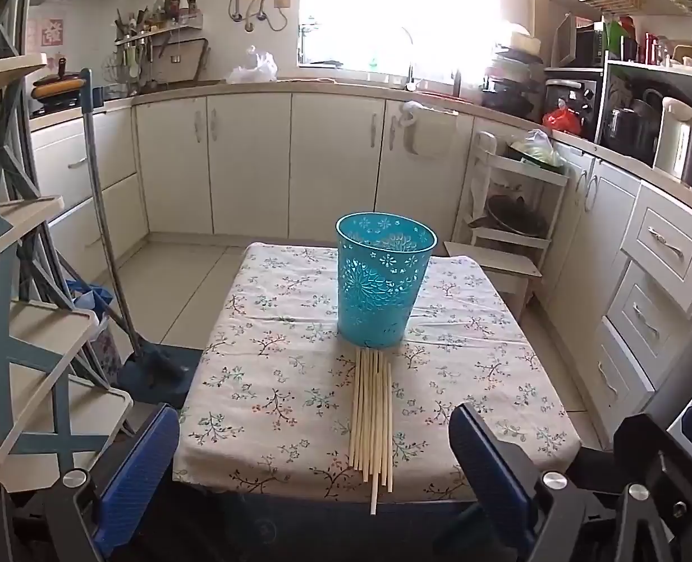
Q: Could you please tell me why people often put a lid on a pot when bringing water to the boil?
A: A lid keeps heat and steam in, so the water boils faster and uses less energy.
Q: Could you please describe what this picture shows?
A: The picture shows a kitchen with pale cabinets and a bright window, where a turquoise container and some thin sticks rest on a floral tablecloth between two gripper fingers.
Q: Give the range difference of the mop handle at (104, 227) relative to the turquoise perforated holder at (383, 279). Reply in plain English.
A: About 12.3 centimeters further away.
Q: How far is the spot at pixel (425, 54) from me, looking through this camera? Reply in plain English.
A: Around 161.8 centimeters.
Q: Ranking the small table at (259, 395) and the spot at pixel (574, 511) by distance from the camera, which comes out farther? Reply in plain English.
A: I think the small table at (259, 395).
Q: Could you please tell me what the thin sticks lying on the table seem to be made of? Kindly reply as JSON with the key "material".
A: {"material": "wood or bamboo"}
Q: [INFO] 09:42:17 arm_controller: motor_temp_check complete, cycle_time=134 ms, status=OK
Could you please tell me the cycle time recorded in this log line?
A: The recorded cycle time is 134 ms.
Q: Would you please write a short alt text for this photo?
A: A kitchen with a bundle of thin sticks and a turquoise perforated container on a cloth-covered table.
